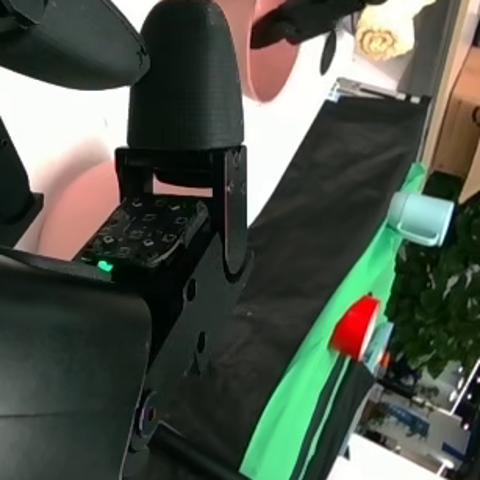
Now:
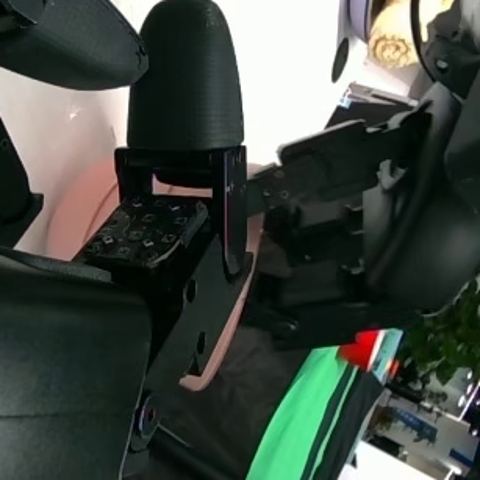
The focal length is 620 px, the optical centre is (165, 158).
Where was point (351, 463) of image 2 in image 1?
[344, 455]
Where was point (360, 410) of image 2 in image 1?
[352, 400]
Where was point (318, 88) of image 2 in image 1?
[306, 82]
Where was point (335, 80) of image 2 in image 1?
[323, 74]
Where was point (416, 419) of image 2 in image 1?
[409, 414]
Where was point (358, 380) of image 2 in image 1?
[350, 371]
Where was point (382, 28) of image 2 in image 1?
[368, 21]
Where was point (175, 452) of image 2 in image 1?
[170, 443]
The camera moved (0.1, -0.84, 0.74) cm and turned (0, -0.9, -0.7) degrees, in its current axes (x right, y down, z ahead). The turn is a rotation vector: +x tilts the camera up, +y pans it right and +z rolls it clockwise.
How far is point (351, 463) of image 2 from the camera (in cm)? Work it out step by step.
Match in image 1: (344, 455)
Lens distortion: small
Corrected for the turn = (344, 455) rotated by (0, 0.9, 0.7) degrees = (351, 459)
Disparity in y = 459 - 463 = -4 px, too small to triangulate
Depth by eye ≈ 172.1 cm
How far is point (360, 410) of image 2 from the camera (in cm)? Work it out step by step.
Match in image 1: (352, 400)
Lens distortion: small
Corrected for the turn = (352, 400) rotated by (0, 0.9, 0.7) degrees = (360, 404)
Disparity in y = 404 - 410 = -6 px, too small to triangulate
Depth by eye ≈ 117.6 cm
